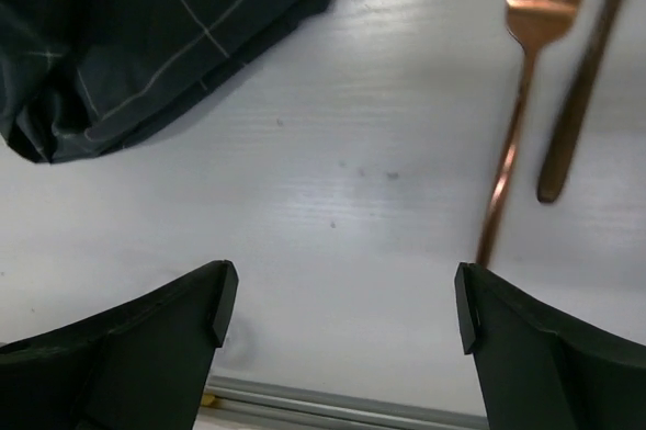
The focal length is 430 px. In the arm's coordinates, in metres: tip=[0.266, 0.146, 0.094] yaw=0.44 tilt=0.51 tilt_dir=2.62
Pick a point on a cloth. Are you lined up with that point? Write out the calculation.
Cloth: pixel (115, 43)
Spot straight below the gripper: (399, 185)
Error right in the image ≈ -0.135 m
Error up in the image ≈ 0.067 m
Image right, in the arm's axes = (cos(yaw), sin(yaw)) = (cos(0.44), sin(0.44)) = (0.905, 0.426)
Image up, in the arm's axes = (-sin(yaw), cos(yaw)) = (-0.426, 0.905)
Move = error right × image right + error up × image up = -0.135 × (0.905, 0.426) + 0.067 × (-0.426, 0.905) = (-0.151, 0.003) m
New position = tip + move = (0.266, 0.146) + (-0.151, 0.003) = (0.115, 0.149) m
Distance to move = √((-0.151)² + 0.003²) = 0.151 m
Lined up (within 0.02 m)? 0.151 ≥ 0.02, so no
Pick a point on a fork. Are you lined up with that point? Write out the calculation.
Fork: pixel (542, 4)
Spot straight below the gripper: (399, 185)
Error right in the image ≈ 0.054 m
Error up in the image ≈ 0.084 m
Image right, in the arm's axes = (cos(yaw), sin(yaw)) = (cos(0.44), sin(0.44)) = (0.905, 0.426)
Image up, in the arm's axes = (-sin(yaw), cos(yaw)) = (-0.426, 0.905)
Move = error right × image right + error up × image up = 0.054 × (0.905, 0.426) + 0.084 × (-0.426, 0.905) = (0.013, 0.099) m
New position = tip + move = (0.266, 0.146) + (0.013, 0.099) = (0.279, 0.245) m
Distance to move = √(0.013² + 0.099²) = 0.100 m
Lined up (within 0.02 m)? 0.100 ≥ 0.02, so no
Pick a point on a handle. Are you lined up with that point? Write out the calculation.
Handle: pixel (500, 187)
Spot straight below the gripper: (399, 185)
Error right in the image ≈ 0.049 m
Error up in the image ≈ 0.007 m
Image right, in the arm's axes = (cos(yaw), sin(yaw)) = (cos(0.44), sin(0.44)) = (0.905, 0.426)
Image up, in the arm's axes = (-sin(yaw), cos(yaw)) = (-0.426, 0.905)
Move = error right × image right + error up × image up = 0.049 × (0.905, 0.426) + 0.007 × (-0.426, 0.905) = (0.041, 0.027) m
New position = tip + move = (0.266, 0.146) + (0.041, 0.027) = (0.307, 0.173) m
Distance to move = √(0.041² + 0.027²) = 0.049 m
Lined up (within 0.02 m)? 0.049 ≥ 0.02, so no
